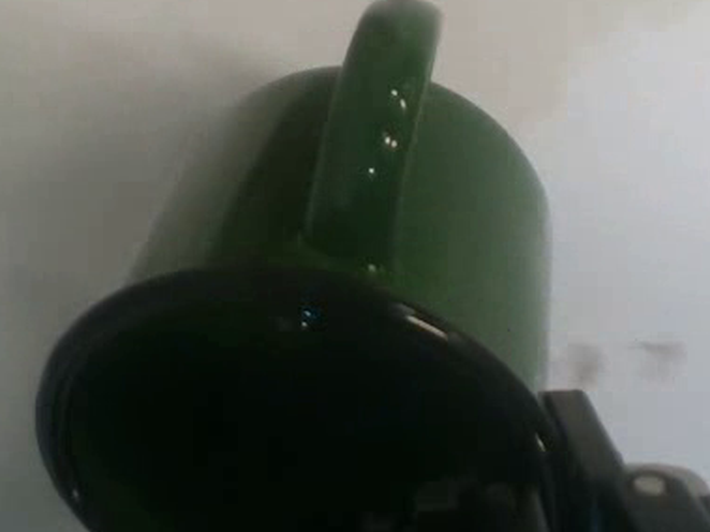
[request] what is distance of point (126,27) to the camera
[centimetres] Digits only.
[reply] 27.7
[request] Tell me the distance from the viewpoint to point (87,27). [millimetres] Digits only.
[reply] 277
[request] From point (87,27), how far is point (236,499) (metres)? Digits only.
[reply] 0.134
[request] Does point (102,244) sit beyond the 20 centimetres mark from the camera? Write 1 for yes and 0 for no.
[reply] 1
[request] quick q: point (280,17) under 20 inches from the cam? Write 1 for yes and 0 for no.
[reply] 1
